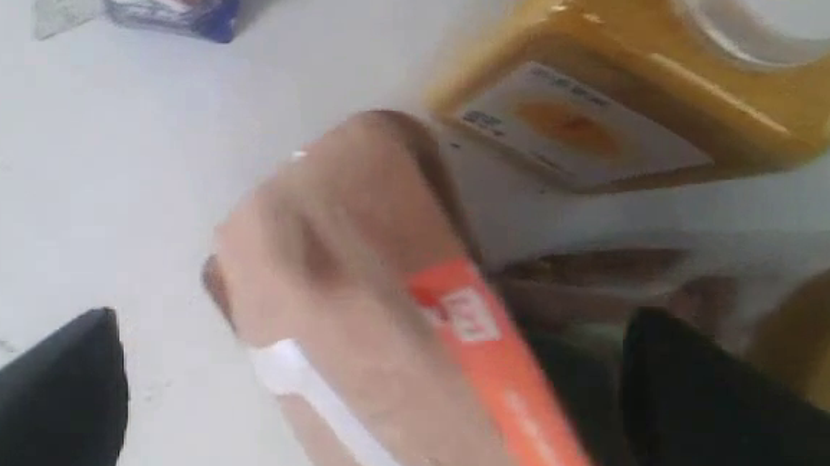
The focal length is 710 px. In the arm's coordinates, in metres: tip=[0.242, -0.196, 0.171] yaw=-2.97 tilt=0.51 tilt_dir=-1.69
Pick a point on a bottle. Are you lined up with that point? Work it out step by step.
Bottle: pixel (629, 46)
Going straight down, the gripper lands at: (307, 304)
Gap right in the picture ~ 0.067 m
Gap up in the picture ~ 0.069 m
Picture right, in the arm's axes = (cos(yaw), sin(yaw)) = (cos(-2.97), sin(-2.97)) = (-0.985, -0.171)
Picture up, in the arm's axes = (-sin(yaw), cos(yaw)) = (0.171, -0.985)
Move = gap right * picture right + gap up * picture up = 0.067 * (-0.985, -0.171) + 0.069 * (0.171, -0.985) = (-0.054, -0.079) m
Goal = tip + move = (0.242, -0.196) + (-0.054, -0.079) = (0.188, -0.275) m
Length of the move = sqrt((-0.054)**2 + (-0.079)**2) = 0.096 m
Lined up (within 0.02 m)? 0.096 >= 0.02, so no
